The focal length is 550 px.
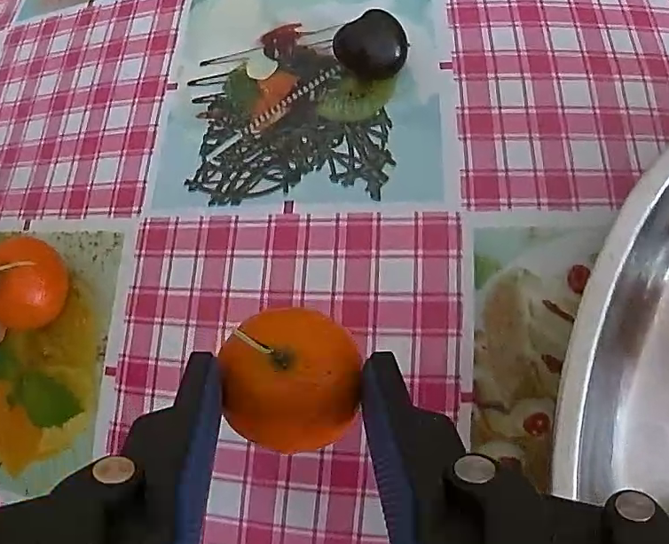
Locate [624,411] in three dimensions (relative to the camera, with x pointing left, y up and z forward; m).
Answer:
(-0.093, -0.046, 0.153)

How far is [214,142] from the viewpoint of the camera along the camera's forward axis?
213mm

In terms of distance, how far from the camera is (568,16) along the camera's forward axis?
198 mm

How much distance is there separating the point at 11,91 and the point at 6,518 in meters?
0.262

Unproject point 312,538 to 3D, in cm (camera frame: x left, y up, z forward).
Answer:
(0.6, -8.8, 16.4)

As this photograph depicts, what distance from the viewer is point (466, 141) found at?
0.635 feet

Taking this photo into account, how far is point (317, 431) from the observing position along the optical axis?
127 millimetres

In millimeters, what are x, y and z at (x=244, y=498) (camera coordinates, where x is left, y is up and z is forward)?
(29, -77, 172)

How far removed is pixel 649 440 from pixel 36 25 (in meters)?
0.356

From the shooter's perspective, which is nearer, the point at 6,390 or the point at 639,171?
the point at 639,171

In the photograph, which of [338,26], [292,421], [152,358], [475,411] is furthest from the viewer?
[338,26]

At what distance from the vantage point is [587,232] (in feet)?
0.573

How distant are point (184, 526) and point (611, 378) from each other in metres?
0.131

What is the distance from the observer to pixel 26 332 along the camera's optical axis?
0.671 ft

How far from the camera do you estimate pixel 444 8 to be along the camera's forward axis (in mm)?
210

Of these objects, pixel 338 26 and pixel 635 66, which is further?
pixel 338 26

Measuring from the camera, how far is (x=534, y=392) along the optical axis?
16.5 centimetres

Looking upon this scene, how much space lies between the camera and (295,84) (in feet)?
0.701

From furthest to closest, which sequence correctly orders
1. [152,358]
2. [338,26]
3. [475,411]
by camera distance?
1. [338,26]
2. [152,358]
3. [475,411]

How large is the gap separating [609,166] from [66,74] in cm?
25.5

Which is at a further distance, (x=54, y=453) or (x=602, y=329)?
(x=54, y=453)

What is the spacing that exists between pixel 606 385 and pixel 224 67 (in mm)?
194

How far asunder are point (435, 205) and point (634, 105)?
0.093 meters
